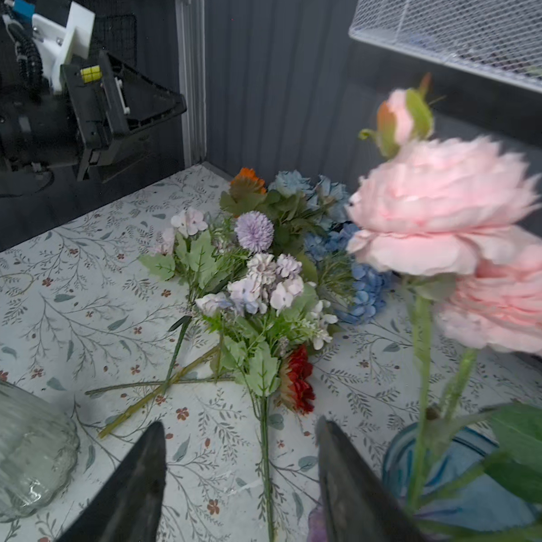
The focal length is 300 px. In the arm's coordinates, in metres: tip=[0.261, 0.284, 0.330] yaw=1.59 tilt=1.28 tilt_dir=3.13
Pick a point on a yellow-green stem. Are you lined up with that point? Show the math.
Yellow-green stem: at (189, 367)
Spot straight below the gripper: below the image
Error right in the image ≈ -0.049 m
Error up in the image ≈ 0.189 m
Image right, in the arm's axes = (cos(yaw), sin(yaw)) = (cos(1.59), sin(1.59)) = (-0.019, 1.000)
Image up, in the arm's axes = (-sin(yaw), cos(yaw)) = (-1.000, -0.019)
Move = error right × image right + error up × image up = -0.049 × (-0.019, 1.000) + 0.189 × (-1.000, -0.019) = (-0.188, -0.053) m
Goal = tip + move = (0.261, 0.284) + (-0.188, -0.053) = (0.073, 0.231) m
Length of the move = √((-0.188)² + (-0.053)²) = 0.195 m
Lined up (within 0.02 m)? 0.195 ≥ 0.02, so no
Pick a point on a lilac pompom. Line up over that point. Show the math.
Lilac pompom: at (253, 228)
Spot straight below the gripper: below the image
Error right in the image ≈ 0.032 m
Error up in the image ≈ 0.329 m
Image right, in the arm's axes = (cos(yaw), sin(yaw)) = (cos(1.59), sin(1.59)) = (-0.019, 1.000)
Image up, in the arm's axes = (-sin(yaw), cos(yaw)) = (-1.000, -0.019)
Move = error right × image right + error up × image up = 0.032 × (-0.019, 1.000) + 0.329 × (-1.000, -0.019) = (-0.330, 0.026) m
Goal = tip + move = (0.261, 0.284) + (-0.330, 0.026) = (-0.069, 0.310) m
Length of the move = √((-0.330)² + 0.026²) = 0.331 m
Lined up before moving (within 0.02 m)? 0.331 ≥ 0.02, so no
